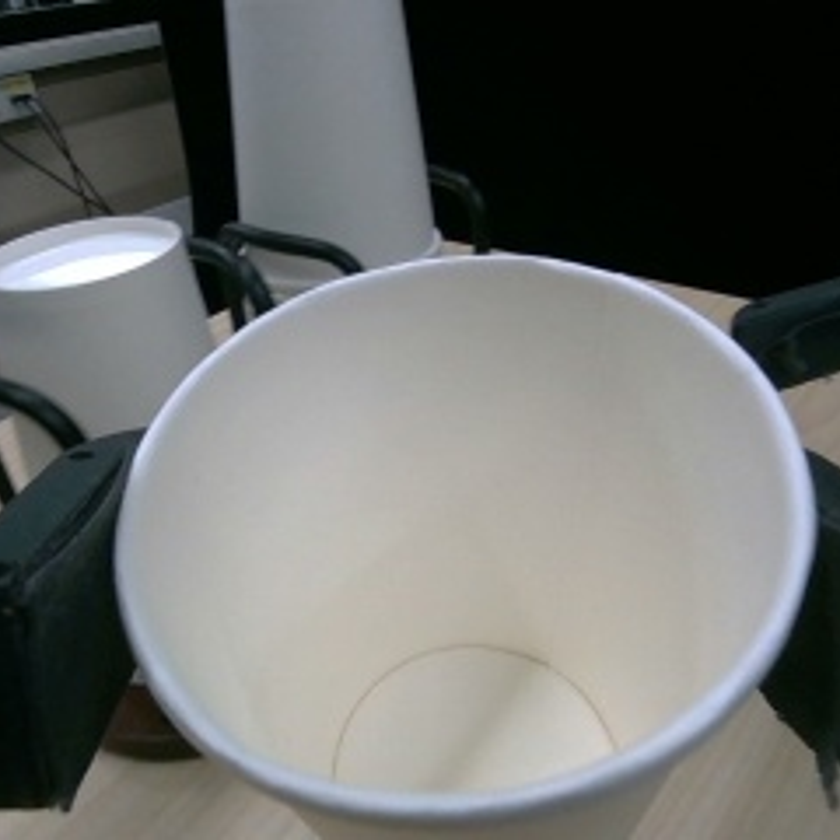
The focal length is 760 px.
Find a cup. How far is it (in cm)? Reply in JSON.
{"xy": [470, 526], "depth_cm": 12.2}
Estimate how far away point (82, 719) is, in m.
0.074
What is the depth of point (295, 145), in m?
0.235
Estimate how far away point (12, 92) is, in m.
1.459
